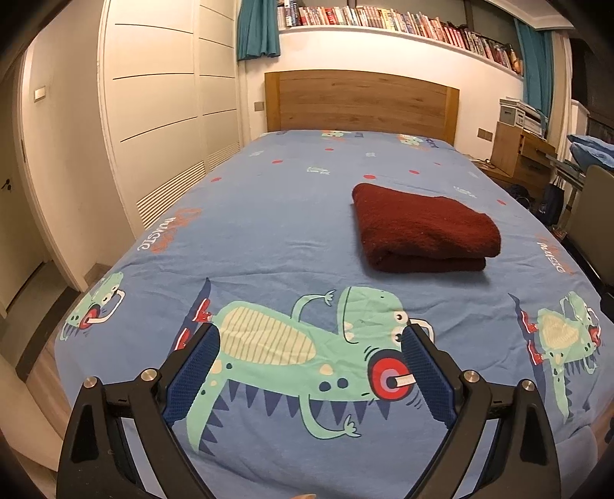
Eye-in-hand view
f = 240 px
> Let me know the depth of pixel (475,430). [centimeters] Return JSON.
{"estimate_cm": 4.3}
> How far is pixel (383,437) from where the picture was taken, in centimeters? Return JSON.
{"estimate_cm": 19.9}
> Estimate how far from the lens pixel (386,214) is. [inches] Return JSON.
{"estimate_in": 16.1}
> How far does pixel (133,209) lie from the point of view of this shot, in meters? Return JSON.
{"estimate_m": 0.841}
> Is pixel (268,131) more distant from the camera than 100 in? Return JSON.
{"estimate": false}
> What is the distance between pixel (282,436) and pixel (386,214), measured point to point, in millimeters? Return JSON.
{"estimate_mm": 378}
